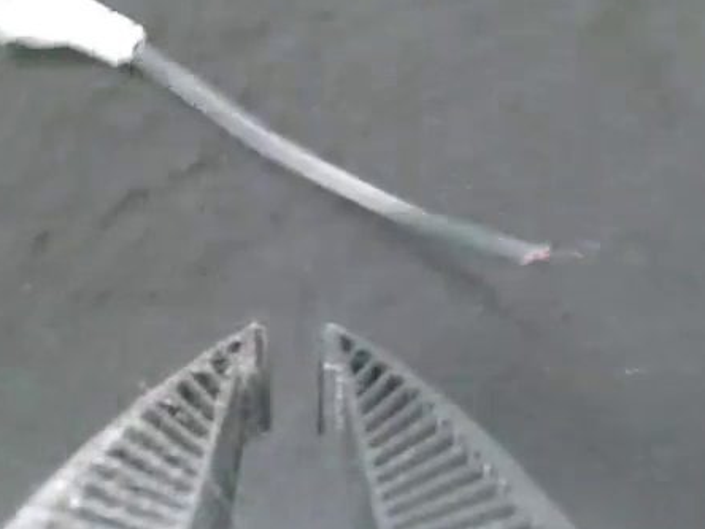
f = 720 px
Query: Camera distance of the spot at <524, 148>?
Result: Looks like 20.6cm.
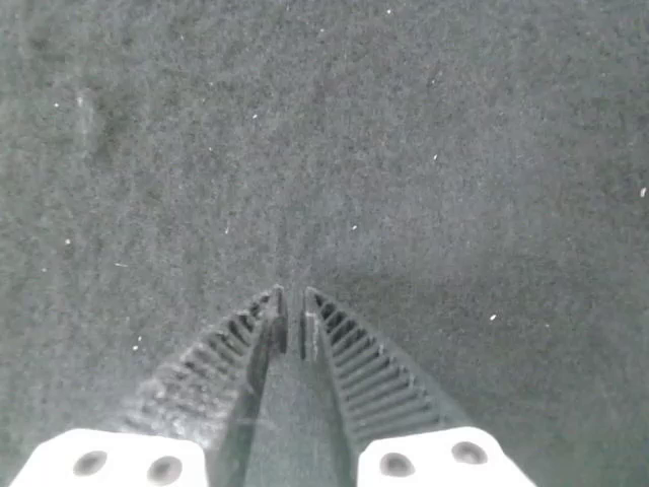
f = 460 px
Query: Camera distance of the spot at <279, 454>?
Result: Looks like 13.0cm.
